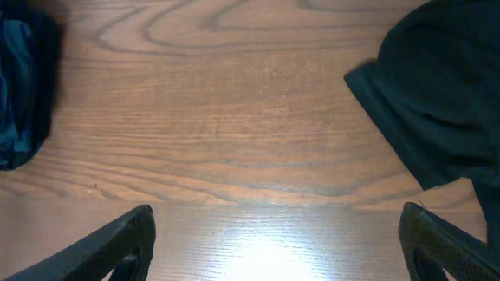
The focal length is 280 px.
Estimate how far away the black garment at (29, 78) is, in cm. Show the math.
Actual span ≈ 23.2 cm
Edges: (29, 9), (29, 159)
Span in the image = 159 - 9 = 150 px
Depth = focal length * actual span / span in the image = 280 * 23.2 / 150 = 43.3 cm
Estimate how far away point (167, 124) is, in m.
0.391
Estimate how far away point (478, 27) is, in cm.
30.0
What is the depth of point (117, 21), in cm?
43.7
